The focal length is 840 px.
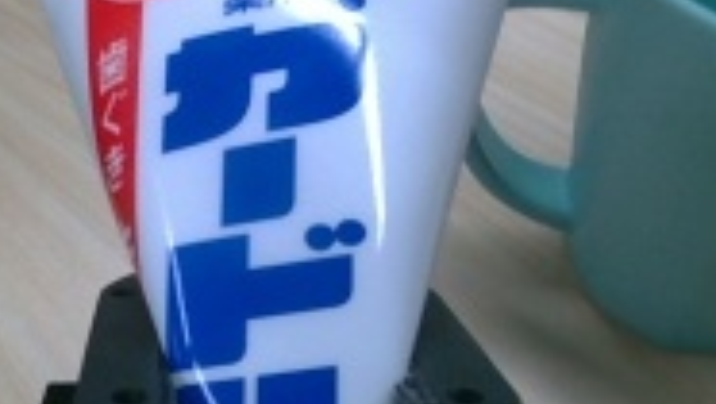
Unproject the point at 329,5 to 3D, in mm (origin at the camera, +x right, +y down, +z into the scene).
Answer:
(-3, -17, 75)

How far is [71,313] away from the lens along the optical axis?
236 mm

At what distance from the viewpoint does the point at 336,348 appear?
0.08 m

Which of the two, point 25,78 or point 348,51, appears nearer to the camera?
point 348,51

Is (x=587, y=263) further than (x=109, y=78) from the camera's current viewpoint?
Yes

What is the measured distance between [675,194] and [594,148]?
0.078 feet

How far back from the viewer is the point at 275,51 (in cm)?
7.4

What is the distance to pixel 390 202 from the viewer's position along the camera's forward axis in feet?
0.25

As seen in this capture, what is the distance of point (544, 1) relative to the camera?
17.6 centimetres

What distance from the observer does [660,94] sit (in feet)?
0.55

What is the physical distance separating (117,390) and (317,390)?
0.02 meters

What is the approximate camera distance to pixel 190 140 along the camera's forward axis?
7.4 centimetres

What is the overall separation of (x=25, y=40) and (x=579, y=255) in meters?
0.22

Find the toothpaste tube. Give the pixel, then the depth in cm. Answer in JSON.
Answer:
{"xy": [290, 213], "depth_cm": 7.5}

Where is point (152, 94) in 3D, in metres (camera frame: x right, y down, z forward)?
(-0.019, -0.010, 0.075)

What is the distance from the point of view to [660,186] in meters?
0.18

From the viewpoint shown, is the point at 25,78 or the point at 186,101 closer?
the point at 186,101
